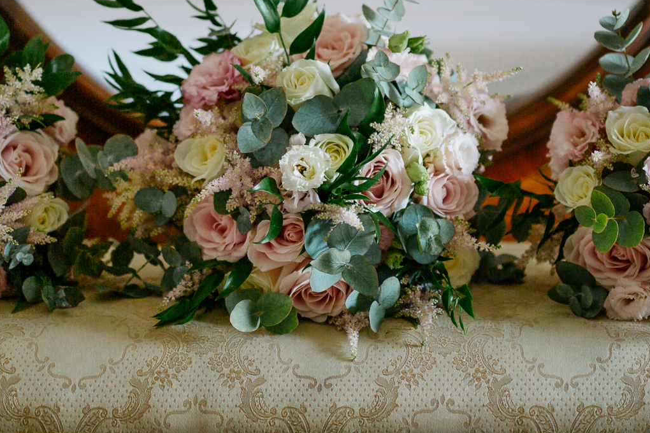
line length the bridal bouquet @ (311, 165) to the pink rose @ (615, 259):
0.3 m.
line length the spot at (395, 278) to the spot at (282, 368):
0.1 m.
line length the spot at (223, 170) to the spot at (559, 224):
0.3 m.
